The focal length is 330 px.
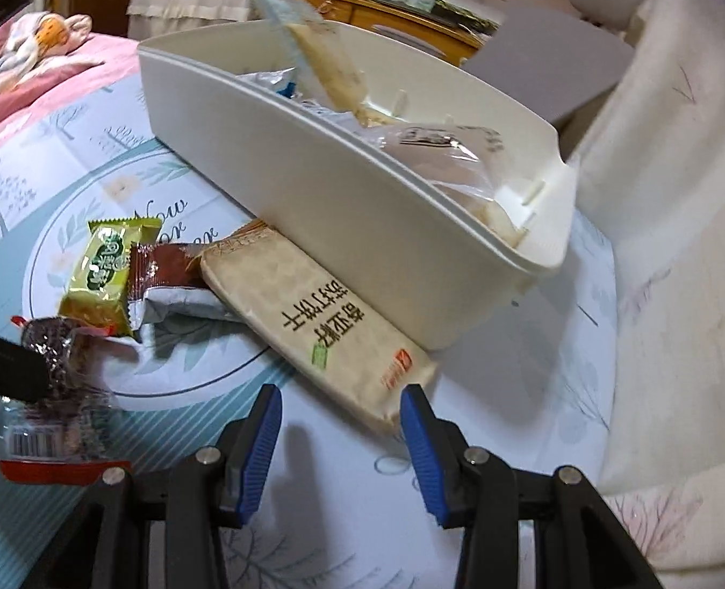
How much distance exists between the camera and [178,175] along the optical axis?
203mm

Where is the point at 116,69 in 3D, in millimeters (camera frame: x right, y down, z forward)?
(-365, -354, 306)

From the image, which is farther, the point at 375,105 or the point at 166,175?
the point at 375,105

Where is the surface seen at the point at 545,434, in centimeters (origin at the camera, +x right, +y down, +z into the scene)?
(11.5, 8.4, 16.7)

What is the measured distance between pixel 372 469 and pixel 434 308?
0.078m

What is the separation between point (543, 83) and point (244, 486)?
80.0cm

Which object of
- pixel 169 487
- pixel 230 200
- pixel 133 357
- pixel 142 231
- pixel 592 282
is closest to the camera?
pixel 169 487

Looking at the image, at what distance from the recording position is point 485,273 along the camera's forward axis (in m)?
0.111

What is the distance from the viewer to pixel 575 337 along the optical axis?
22.2 centimetres

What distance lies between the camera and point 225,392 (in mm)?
136

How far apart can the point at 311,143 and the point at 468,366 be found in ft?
0.466

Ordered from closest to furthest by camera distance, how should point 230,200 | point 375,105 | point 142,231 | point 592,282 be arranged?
point 142,231
point 230,200
point 592,282
point 375,105

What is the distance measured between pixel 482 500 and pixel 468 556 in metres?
0.016

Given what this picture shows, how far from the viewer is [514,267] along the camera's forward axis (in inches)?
3.98

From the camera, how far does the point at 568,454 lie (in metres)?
0.163

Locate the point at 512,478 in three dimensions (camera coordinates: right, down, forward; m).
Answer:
(0.037, 0.043, 0.064)

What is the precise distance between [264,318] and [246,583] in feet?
0.381

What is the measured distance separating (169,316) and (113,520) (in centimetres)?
11.8

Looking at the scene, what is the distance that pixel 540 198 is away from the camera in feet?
0.883

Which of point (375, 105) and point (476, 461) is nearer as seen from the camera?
point (476, 461)

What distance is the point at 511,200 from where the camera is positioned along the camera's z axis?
30.0cm

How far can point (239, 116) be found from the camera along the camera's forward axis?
0.452ft
